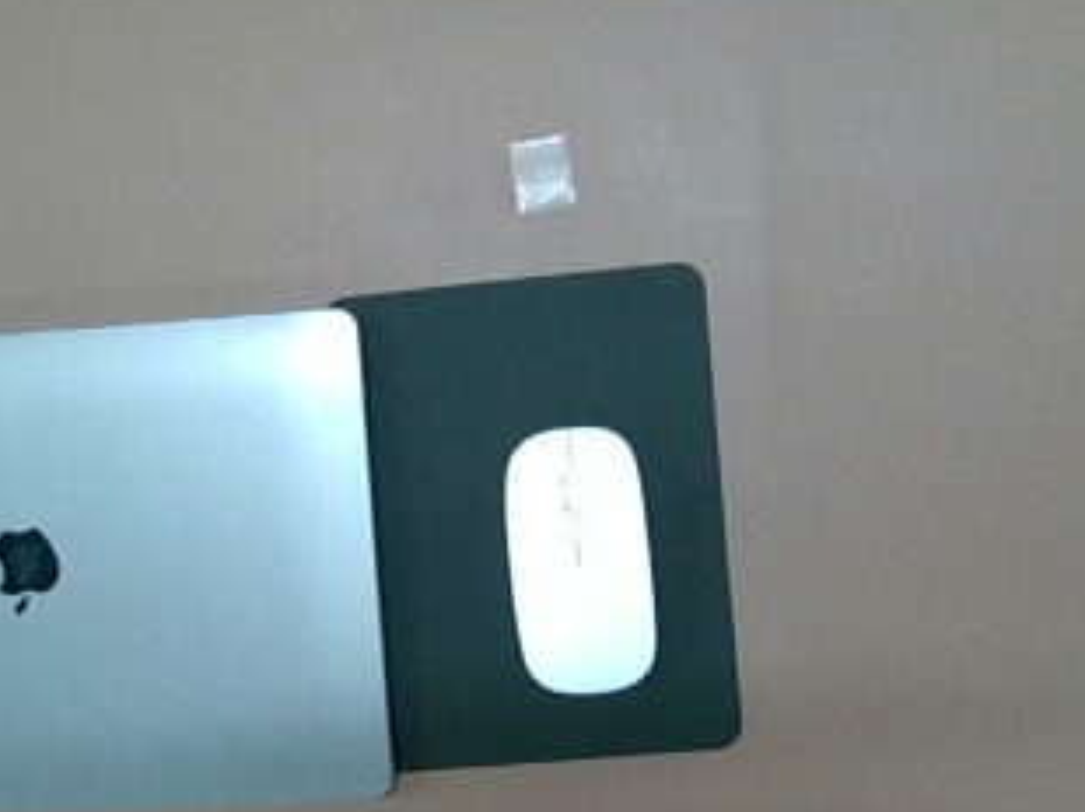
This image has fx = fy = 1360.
The width across the mouse works out to 5.9 cm.
The longest visible dimension of the mouse is 11.5 cm.
The picture puts the mouse at a depth of 57.6 cm.
